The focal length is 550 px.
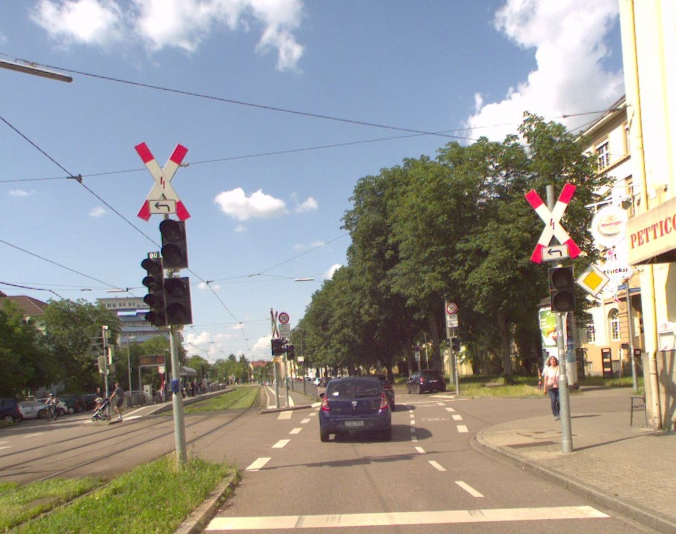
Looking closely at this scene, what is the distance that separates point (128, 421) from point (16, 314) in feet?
90.7

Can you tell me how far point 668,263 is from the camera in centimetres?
1055

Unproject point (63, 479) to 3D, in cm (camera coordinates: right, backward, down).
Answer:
(-450, -867, 342)

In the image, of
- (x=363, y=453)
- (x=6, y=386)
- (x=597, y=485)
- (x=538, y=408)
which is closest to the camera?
(x=597, y=485)

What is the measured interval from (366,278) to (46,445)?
27.1 metres

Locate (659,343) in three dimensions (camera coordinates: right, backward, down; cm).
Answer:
(629, -1068, 148)

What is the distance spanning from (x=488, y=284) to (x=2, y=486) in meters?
23.0

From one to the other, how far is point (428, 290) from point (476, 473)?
2073cm

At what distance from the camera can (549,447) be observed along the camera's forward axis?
949cm

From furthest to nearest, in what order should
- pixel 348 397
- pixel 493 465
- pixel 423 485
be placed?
pixel 348 397 → pixel 493 465 → pixel 423 485

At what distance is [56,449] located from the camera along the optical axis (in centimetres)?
1414

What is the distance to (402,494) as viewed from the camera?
6.74 m

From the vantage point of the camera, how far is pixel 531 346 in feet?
197

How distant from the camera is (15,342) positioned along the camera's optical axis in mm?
44412

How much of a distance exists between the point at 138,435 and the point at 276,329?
9540 mm

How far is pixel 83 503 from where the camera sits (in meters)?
6.38

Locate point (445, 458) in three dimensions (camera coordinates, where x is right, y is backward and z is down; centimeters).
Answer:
(195, -956, 341)

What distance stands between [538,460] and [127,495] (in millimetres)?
6128

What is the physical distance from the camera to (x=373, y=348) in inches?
2179

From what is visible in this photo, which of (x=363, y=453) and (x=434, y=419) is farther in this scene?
(x=434, y=419)

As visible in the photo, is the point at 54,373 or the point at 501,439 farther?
the point at 54,373

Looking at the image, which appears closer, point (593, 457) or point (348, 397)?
point (593, 457)

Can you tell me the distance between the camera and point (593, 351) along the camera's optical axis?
41.6 m
